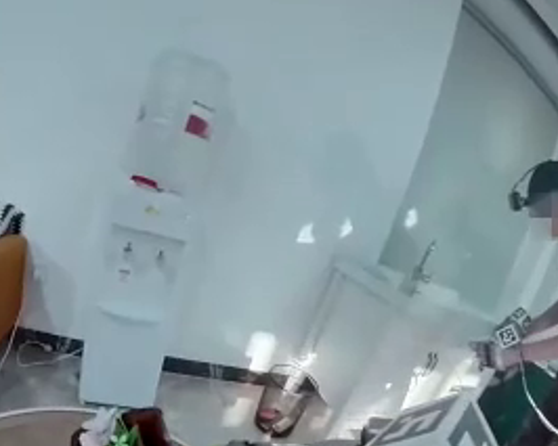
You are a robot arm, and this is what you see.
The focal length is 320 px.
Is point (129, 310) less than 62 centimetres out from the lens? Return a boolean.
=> False
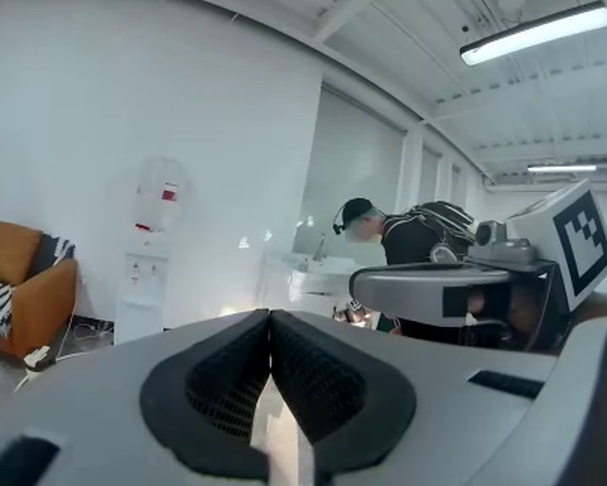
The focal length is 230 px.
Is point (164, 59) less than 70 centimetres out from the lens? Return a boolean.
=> False
